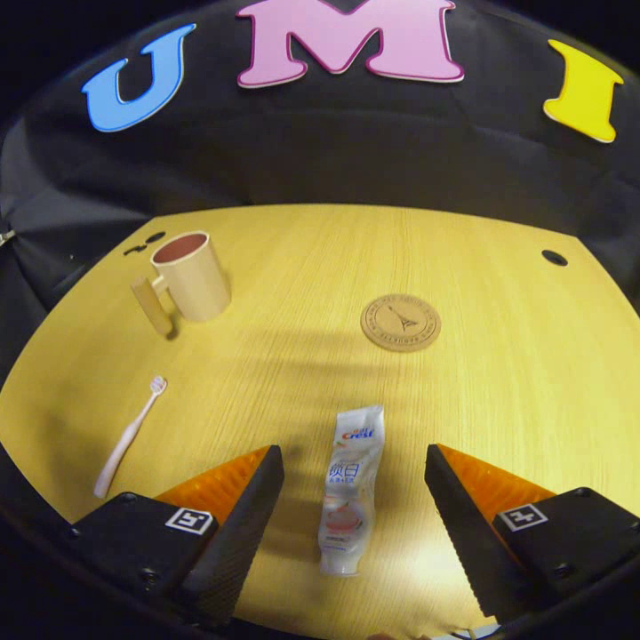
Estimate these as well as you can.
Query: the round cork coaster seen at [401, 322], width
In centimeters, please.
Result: 9.7
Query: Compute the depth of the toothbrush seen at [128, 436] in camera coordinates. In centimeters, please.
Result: 21.9
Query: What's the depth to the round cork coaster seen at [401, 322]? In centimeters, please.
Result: 34.0
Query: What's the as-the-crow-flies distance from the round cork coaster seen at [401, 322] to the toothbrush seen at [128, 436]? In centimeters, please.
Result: 35.5
